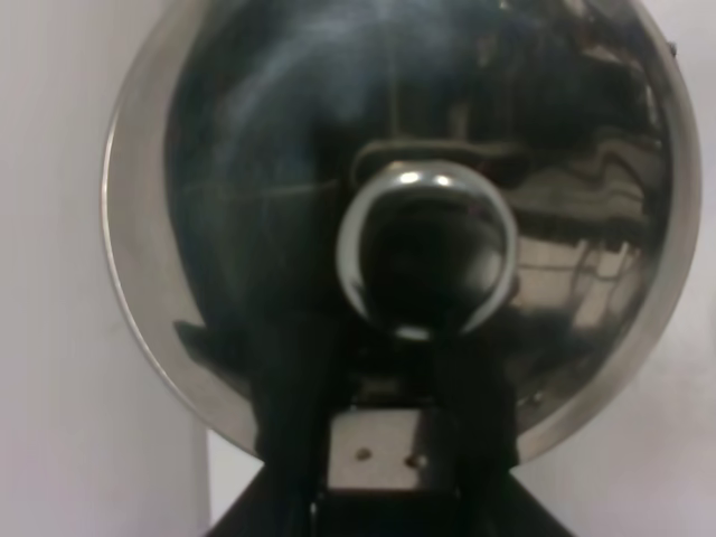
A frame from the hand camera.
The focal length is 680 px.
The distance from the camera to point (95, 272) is 37 cm.
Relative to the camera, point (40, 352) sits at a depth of 35 cm.
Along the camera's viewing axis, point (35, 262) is 35 cm out.
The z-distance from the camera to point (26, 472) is 34 cm.
